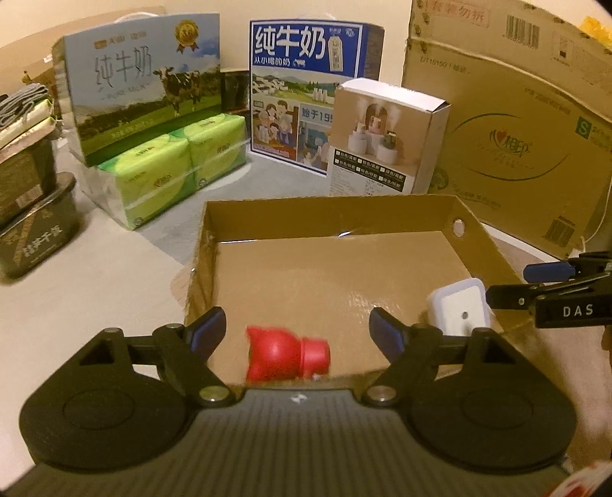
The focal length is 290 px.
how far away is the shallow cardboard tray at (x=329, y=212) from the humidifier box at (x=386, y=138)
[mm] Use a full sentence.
A string stretched from the humidifier box at (x=386, y=138) to the shallow cardboard tray at (x=329, y=212) would measure 118 mm.
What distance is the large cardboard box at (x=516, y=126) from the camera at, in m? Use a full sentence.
Measured from the camera, the large cardboard box at (x=516, y=126) is 0.307 m away.
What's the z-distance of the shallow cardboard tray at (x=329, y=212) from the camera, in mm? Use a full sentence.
The z-distance from the camera to the shallow cardboard tray at (x=329, y=212) is 342 mm.
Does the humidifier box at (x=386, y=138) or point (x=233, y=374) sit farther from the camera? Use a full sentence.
In terms of distance to the camera, between the humidifier box at (x=386, y=138) and point (x=233, y=374) the larger belongs to the humidifier box at (x=386, y=138).
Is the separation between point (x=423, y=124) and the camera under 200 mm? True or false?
false
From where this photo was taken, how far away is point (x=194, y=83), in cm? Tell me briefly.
Point (x=194, y=83) sits 39.7 cm from the camera.
